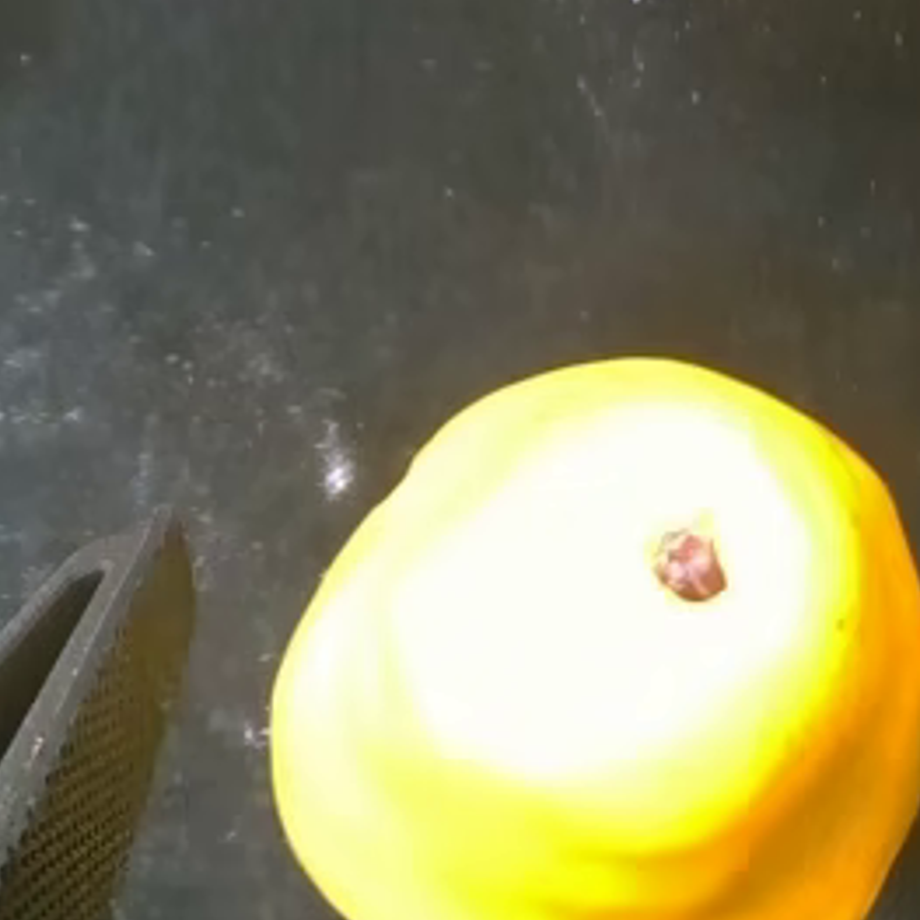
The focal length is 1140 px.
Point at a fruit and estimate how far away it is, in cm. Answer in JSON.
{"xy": [599, 729], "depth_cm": 8.9}
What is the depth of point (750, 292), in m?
0.15
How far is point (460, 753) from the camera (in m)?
0.09
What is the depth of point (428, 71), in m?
0.15
